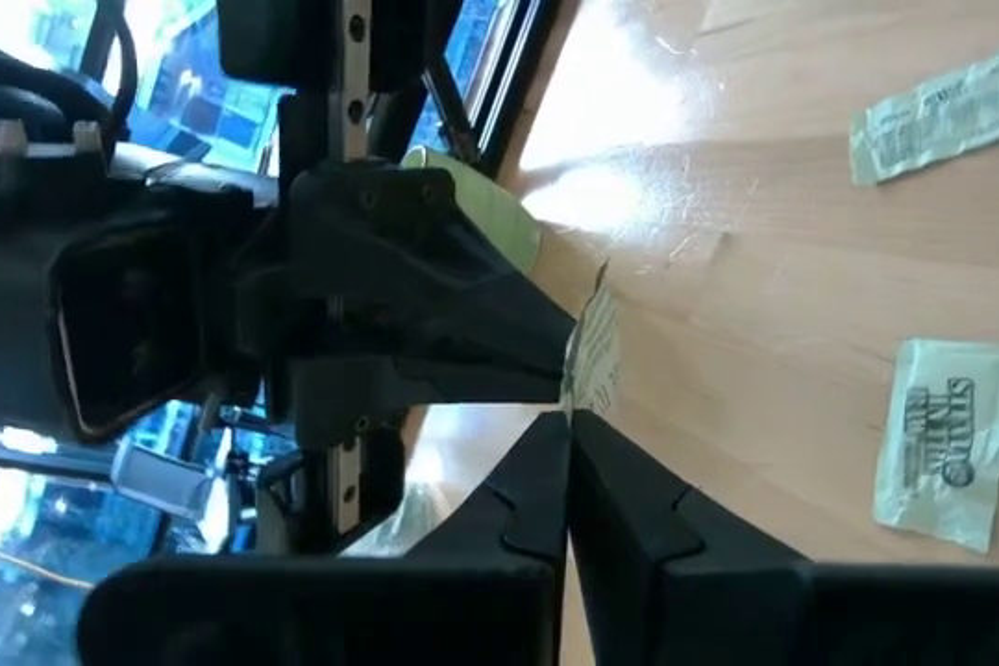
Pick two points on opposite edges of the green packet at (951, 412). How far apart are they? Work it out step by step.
Real size: about 6.2 cm
Endpoints: (925, 534), (967, 342)
Apparent size = sqrt((967 - 925)^2 + (534 - 342)^2) = 197 px
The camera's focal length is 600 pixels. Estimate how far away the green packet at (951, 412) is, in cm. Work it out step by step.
Depth = focal length * real size / apparent size = 600 * 6.2 / 197 = 18.9 cm
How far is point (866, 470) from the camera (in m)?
0.20
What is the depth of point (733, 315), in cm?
27.3
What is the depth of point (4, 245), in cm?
12.4
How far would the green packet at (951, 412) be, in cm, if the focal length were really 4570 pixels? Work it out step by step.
Depth = focal length * real size / apparent size = 4570 * 6.2 / 197 = 143.8 cm
